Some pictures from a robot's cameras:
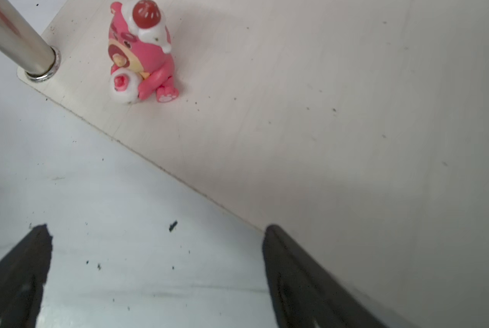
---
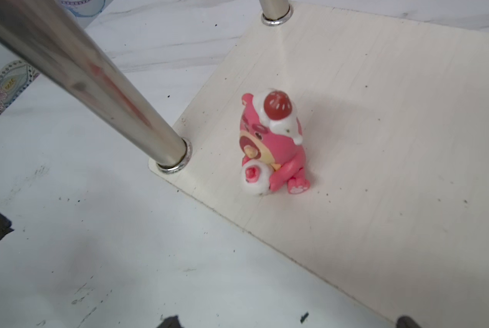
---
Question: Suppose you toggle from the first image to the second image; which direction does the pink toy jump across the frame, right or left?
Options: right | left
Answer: right

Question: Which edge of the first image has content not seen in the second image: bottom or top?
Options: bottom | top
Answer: bottom

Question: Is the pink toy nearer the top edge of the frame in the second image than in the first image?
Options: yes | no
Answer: no

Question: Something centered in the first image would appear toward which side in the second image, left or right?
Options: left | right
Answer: right

